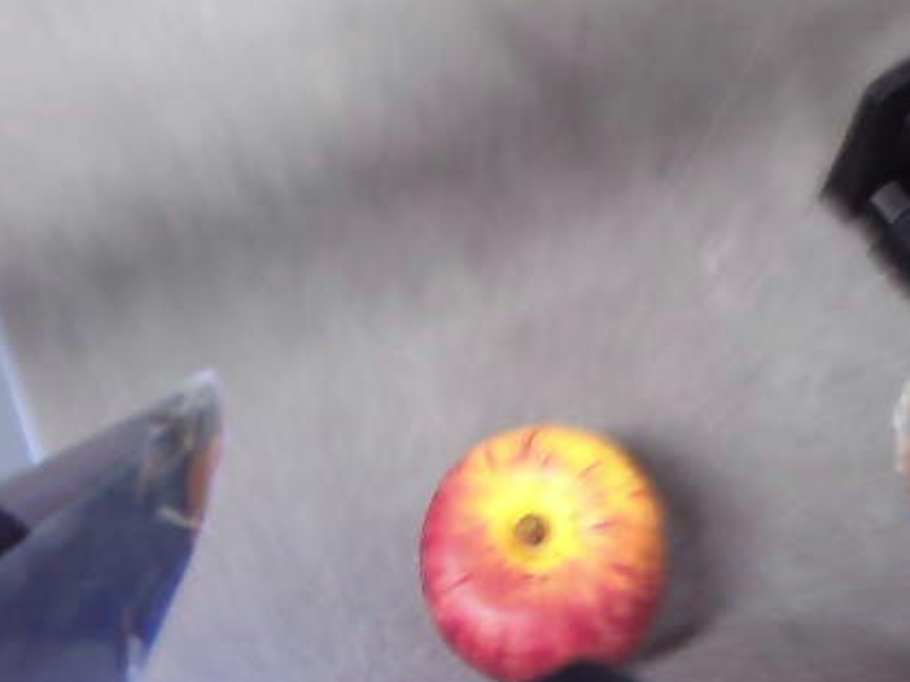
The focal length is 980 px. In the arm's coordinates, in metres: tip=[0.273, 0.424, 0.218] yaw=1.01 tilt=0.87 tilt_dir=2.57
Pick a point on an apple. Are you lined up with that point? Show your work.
Apple: pixel (545, 547)
Going straight down, the gripper lands at: (552, 577)
Offset right in the image: about -0.003 m
Offset up in the image: about 0.008 m
Image right, in the arm's axes = (cos(yaw), sin(yaw)) = (cos(1.01), sin(1.01)) = (0.532, 0.847)
Image up, in the arm's axes = (-sin(yaw), cos(yaw)) = (-0.847, 0.532)
Move = offset right * image right + offset up * image up = -0.003 * (0.532, 0.847) + 0.008 * (-0.847, 0.532) = (-0.008, 0.002) m
Goal = tip + move = (0.273, 0.424) + (-0.008, 0.002) = (0.265, 0.426) m
Length of the move = sqrt((-0.008)^2 + 0.002^2) = 0.008 m
Lined up (within 0.02 m)? 0.008 < 0.02, so yes
